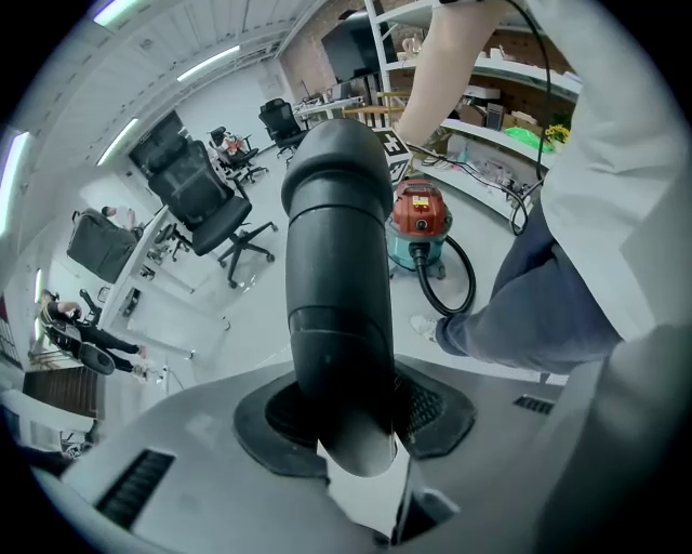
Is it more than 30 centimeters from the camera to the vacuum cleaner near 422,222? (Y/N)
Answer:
Y.
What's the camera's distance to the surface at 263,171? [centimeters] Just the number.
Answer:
267.6
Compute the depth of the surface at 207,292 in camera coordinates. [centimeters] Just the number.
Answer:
124.0
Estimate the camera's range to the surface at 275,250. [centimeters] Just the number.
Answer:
128.3
